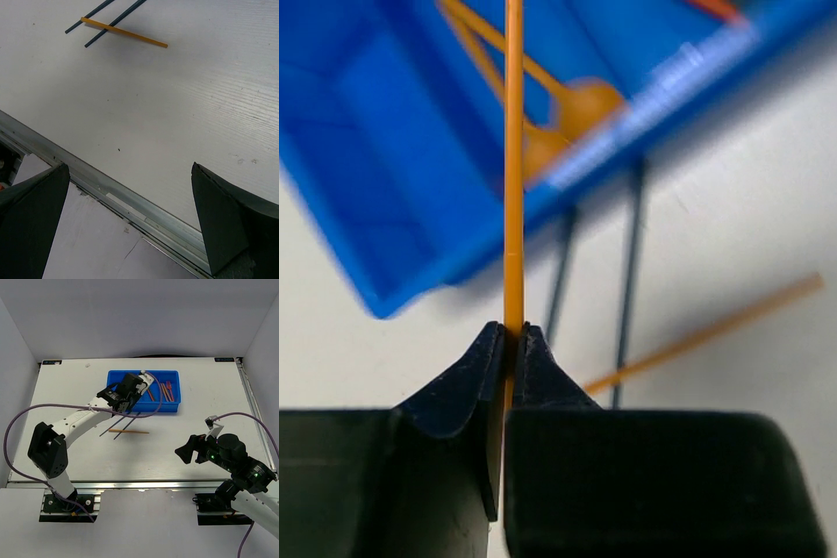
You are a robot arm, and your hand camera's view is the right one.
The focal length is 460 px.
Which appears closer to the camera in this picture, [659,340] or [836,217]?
[836,217]

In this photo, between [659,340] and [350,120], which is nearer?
[659,340]

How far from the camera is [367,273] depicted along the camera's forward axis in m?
0.252

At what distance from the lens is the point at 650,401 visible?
0.297 metres

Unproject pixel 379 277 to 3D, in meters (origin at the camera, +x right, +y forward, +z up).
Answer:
(-0.103, 0.258, 0.001)

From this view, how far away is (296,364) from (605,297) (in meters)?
0.284

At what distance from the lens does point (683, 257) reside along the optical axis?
276 millimetres

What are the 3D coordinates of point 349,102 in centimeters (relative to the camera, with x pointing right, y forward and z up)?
(-15.0, 32.0, 12.7)

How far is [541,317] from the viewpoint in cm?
31.0

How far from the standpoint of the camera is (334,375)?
0.375 meters

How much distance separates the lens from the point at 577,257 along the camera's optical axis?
0.295 metres

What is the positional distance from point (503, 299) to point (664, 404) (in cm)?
12.8

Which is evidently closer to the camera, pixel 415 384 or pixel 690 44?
pixel 690 44

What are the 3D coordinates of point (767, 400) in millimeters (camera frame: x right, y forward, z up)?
(124, 275, -72)

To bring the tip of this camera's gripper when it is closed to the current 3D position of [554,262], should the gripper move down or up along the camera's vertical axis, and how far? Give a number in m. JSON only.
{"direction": "up", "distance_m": 0.028}

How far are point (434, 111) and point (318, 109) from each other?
0.076m

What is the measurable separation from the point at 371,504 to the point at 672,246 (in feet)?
0.844

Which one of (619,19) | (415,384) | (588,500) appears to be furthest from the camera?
(415,384)

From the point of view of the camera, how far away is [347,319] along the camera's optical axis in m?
0.361

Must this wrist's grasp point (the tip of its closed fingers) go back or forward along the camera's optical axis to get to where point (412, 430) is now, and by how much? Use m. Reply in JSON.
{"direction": "back", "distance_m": 0.109}

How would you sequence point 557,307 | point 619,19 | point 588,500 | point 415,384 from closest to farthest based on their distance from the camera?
point 588,500 < point 619,19 < point 557,307 < point 415,384

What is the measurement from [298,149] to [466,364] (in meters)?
0.223

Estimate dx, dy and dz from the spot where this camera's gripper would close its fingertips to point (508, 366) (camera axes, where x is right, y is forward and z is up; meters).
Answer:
(-0.001, -0.016, -0.007)

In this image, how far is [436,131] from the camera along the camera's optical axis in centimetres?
30.7

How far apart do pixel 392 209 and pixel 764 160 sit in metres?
0.232

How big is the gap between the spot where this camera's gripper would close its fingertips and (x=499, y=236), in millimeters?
86

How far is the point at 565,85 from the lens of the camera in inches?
10.81
